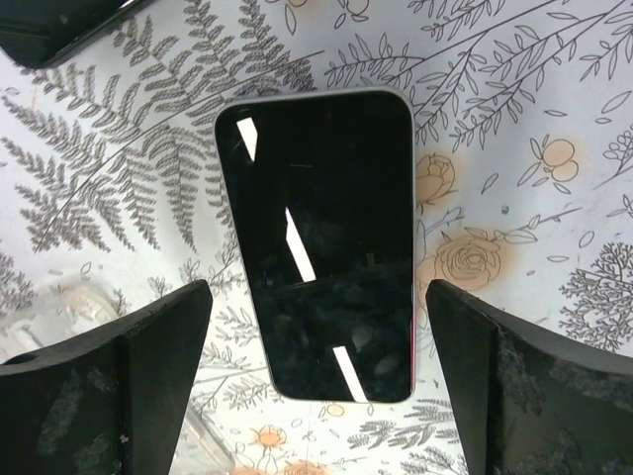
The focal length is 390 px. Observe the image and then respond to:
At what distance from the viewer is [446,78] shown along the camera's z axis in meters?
0.130

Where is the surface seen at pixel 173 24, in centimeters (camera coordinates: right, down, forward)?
(-5.1, -7.6, 13.4)

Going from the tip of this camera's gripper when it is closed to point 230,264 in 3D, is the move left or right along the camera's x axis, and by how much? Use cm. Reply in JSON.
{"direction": "left", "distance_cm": 3.8}

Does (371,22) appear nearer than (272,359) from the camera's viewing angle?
Yes

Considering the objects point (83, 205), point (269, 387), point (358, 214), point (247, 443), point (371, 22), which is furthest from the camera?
point (247, 443)

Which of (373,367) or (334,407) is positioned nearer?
(373,367)

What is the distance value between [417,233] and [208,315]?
0.290 feet

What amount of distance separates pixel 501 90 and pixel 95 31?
5.47 inches

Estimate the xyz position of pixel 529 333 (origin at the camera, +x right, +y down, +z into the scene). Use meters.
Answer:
(0.049, 0.022, 0.090)

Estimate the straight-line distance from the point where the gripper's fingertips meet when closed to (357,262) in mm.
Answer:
23

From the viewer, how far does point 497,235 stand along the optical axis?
152mm

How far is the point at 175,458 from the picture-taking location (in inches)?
9.70

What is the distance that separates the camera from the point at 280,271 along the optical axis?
16.8 centimetres

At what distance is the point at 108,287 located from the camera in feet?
0.624

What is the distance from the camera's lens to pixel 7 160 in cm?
16.6

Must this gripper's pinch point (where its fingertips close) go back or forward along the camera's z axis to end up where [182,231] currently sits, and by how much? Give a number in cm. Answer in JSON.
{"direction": "forward", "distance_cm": 2.1}

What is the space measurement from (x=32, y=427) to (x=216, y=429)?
0.188 m

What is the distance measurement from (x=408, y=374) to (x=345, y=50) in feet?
0.462

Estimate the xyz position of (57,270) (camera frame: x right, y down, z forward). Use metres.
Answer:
(-0.130, 0.014, 0.190)

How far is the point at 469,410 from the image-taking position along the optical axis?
4.34 inches

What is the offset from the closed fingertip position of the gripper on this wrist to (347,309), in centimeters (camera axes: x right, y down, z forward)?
(1.4, 1.0, 2.1)

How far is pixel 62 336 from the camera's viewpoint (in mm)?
210

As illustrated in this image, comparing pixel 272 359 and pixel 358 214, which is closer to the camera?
pixel 358 214

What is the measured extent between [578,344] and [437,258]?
0.078 m

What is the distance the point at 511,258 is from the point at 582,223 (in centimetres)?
2.8

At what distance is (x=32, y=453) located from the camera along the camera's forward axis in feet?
0.205

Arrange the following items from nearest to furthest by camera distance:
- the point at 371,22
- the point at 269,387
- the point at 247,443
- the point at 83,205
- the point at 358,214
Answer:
1. the point at 371,22
2. the point at 358,214
3. the point at 83,205
4. the point at 269,387
5. the point at 247,443
